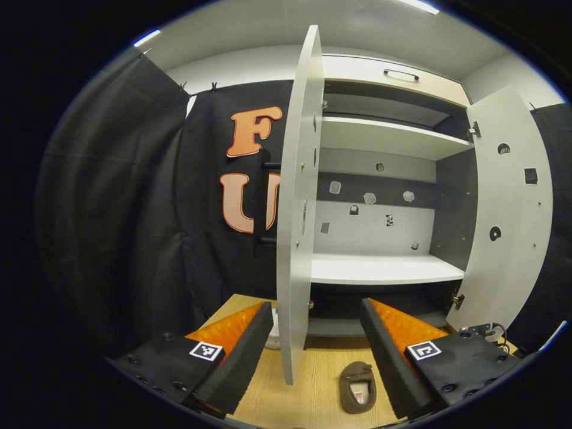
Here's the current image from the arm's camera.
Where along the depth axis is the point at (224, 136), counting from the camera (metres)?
That's 0.946 meters.
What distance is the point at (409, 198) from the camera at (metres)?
Maybe 0.614 meters.
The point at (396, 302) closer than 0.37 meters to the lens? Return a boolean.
false
